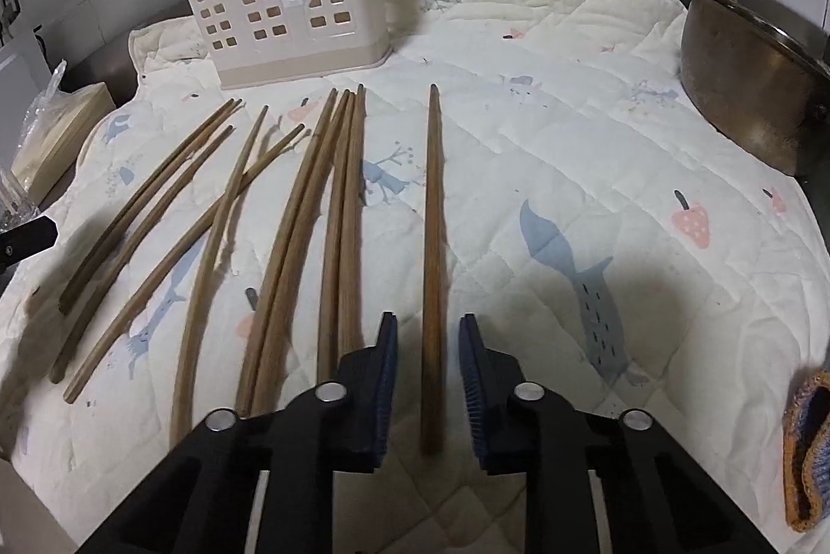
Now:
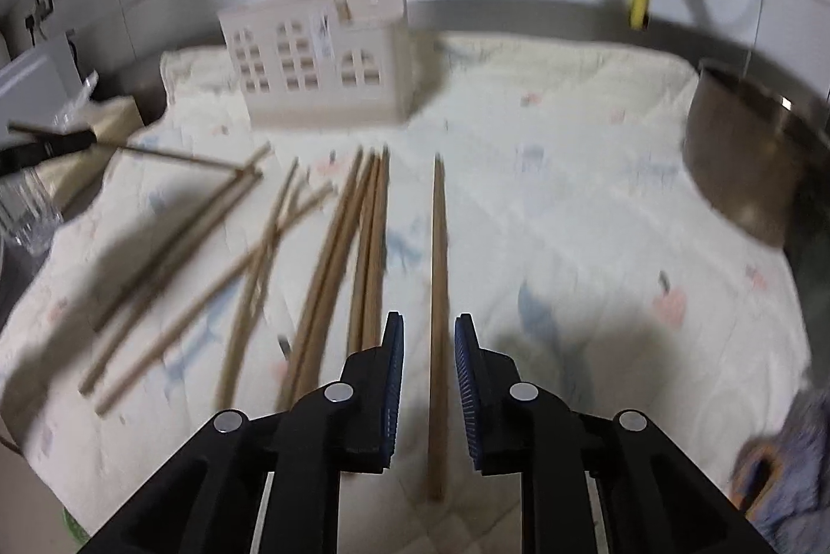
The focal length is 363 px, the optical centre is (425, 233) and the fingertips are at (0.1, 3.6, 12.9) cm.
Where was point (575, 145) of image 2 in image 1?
[565, 73]
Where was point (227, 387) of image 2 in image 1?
[190, 349]
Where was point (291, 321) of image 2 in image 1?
[259, 268]
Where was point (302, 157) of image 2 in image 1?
[272, 105]
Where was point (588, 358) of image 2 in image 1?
[607, 279]
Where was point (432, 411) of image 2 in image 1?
[428, 357]
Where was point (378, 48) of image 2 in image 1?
out of view
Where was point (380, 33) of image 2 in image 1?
out of view
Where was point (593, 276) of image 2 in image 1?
[601, 195]
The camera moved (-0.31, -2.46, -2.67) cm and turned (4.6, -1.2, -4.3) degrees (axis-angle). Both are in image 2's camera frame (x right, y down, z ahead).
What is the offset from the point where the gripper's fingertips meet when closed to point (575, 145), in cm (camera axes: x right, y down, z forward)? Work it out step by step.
In image 1: (565, 73)
Lens distortion: too large to triangulate
Estimated depth ≈ 29.9 cm
Right of the camera ≈ 13.5 cm
Down from the camera ≈ -7.8 cm
Offset = (right, down, depth) − fingertips = (13.5, -7.8, 29.9) − (0.1, 3.6, 12.9) = (13.4, -11.4, 17.0) cm
Between the fingers? no
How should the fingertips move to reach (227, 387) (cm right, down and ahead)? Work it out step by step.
In image 1: (190, 349)
Lens distortion: too large to triangulate
Estimated depth ≈ 15.6 cm
Right of the camera ≈ -10.3 cm
Down from the camera ≈ 8.0 cm
Offset = (right, down, depth) − fingertips = (-10.3, 8.0, 15.6) − (0.1, 3.6, 12.9) = (-10.4, 4.4, 2.7) cm
Between the fingers? no
